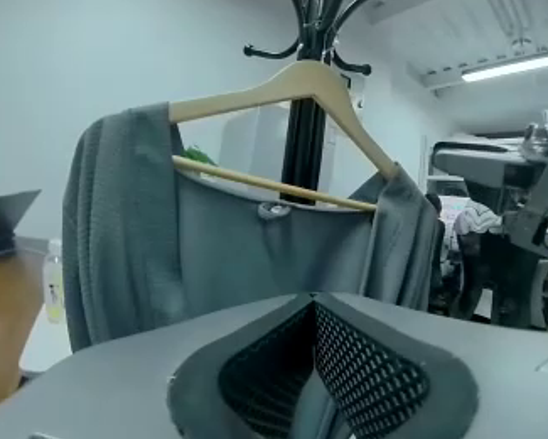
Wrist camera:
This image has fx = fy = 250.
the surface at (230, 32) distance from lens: 140.9 cm
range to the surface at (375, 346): 7.7 cm
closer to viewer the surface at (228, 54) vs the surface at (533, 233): the surface at (533, 233)
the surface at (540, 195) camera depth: 17.0 cm
